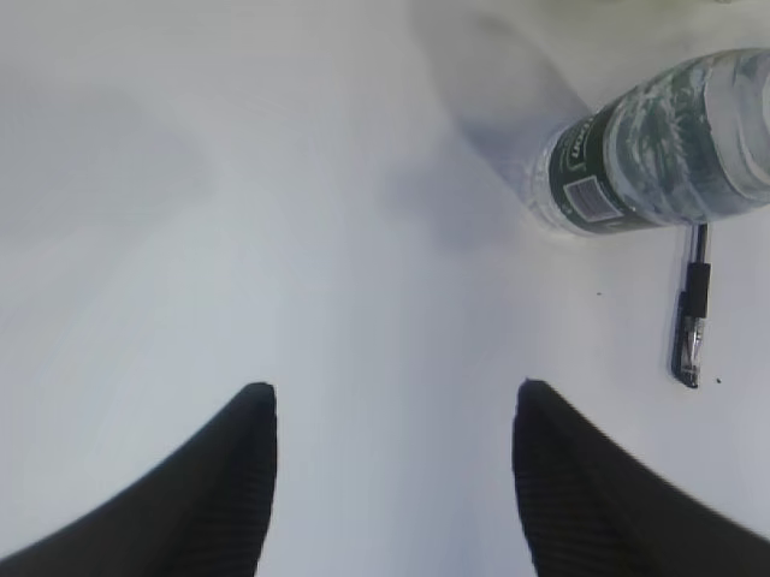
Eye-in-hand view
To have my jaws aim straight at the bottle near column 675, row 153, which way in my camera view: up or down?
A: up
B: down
A
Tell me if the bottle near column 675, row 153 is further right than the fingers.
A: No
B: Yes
B
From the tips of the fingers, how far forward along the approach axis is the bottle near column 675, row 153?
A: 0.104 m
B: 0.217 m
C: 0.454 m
A
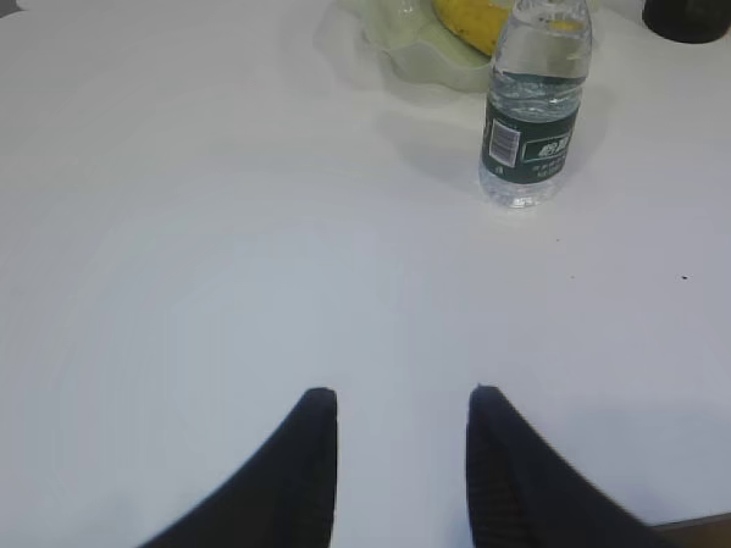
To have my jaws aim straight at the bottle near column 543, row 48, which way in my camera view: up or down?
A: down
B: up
B
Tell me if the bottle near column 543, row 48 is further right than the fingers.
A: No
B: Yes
B
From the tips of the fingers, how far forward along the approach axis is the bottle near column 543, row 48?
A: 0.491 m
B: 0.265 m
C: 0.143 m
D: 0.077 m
B
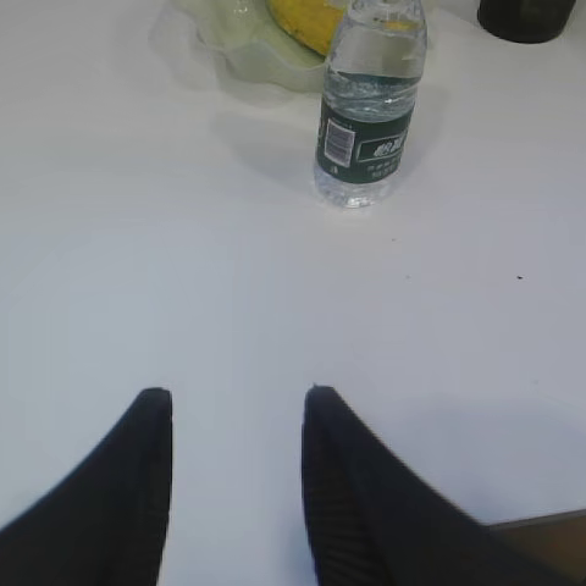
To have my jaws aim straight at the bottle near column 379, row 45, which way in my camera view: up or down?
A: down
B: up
B
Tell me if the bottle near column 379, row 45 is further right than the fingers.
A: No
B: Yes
B
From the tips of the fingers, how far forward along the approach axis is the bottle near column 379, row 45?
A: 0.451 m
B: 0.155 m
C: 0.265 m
C
